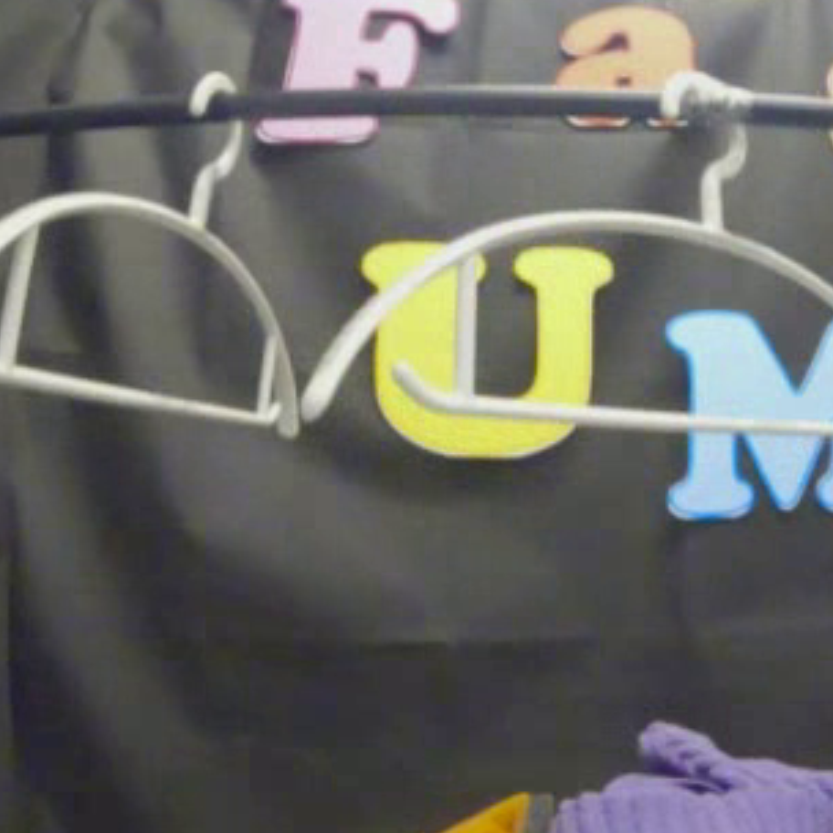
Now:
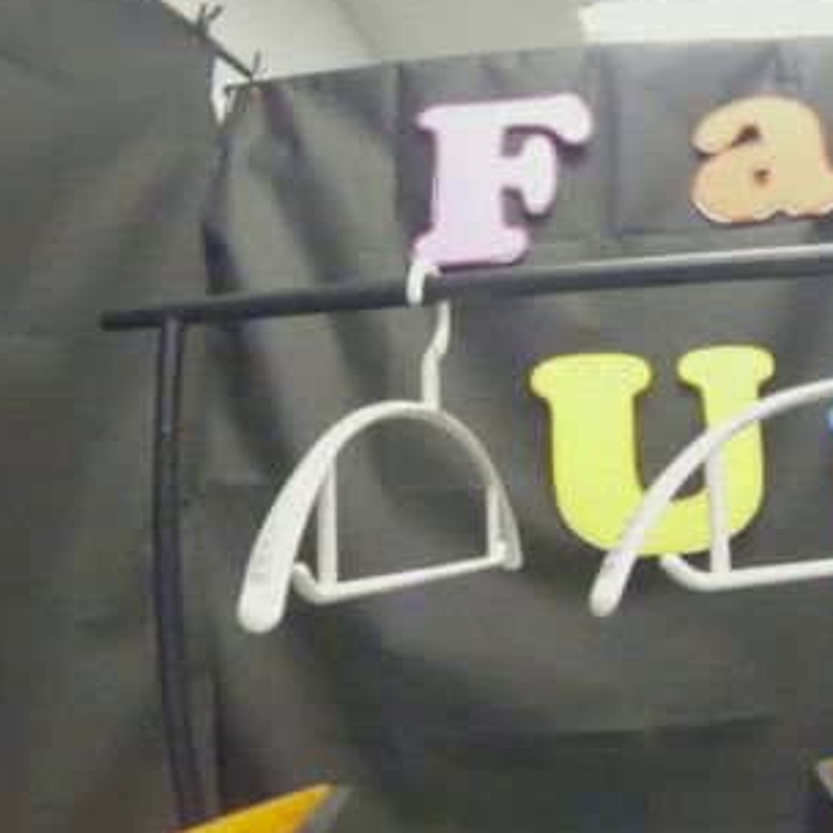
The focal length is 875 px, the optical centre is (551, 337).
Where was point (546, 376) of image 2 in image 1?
[377, 261]
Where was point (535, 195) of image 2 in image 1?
[389, 80]
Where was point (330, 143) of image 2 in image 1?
[192, 17]
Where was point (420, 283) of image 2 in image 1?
[206, 96]
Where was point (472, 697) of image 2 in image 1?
[266, 595]
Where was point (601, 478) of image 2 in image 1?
[417, 374]
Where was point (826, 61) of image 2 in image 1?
out of view
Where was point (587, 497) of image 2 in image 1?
[401, 393]
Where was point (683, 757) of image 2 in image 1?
[480, 674]
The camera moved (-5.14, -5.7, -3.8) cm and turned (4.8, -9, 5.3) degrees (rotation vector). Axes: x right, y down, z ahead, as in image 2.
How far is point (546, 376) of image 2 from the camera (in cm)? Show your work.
In image 1: (377, 261)
Lens distortion: too large to triangulate
Estimated depth ≈ 116.6 cm
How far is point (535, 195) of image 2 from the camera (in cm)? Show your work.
In image 1: (389, 80)
Lens distortion: too large to triangulate
Estimated depth ≈ 132.6 cm
